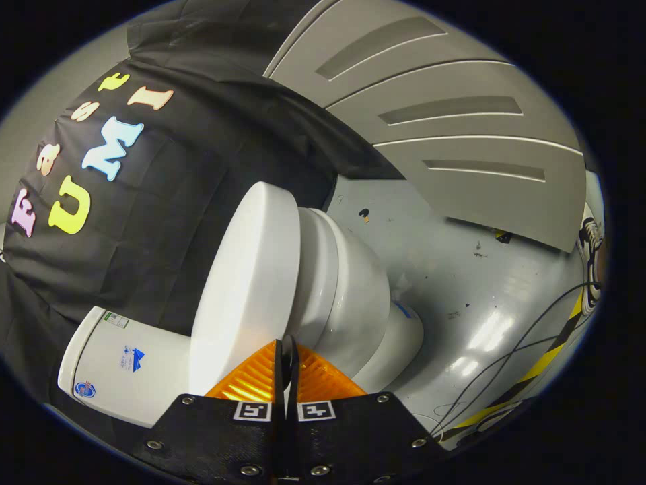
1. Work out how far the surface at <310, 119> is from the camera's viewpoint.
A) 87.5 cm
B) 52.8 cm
A
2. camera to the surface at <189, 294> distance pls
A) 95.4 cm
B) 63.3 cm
A
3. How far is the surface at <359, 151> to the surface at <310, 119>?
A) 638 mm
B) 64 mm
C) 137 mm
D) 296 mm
D
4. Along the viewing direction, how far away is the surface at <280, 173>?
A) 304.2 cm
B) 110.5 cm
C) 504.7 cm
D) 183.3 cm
B
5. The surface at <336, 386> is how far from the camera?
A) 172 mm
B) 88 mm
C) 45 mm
B
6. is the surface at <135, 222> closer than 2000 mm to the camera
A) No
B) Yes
B
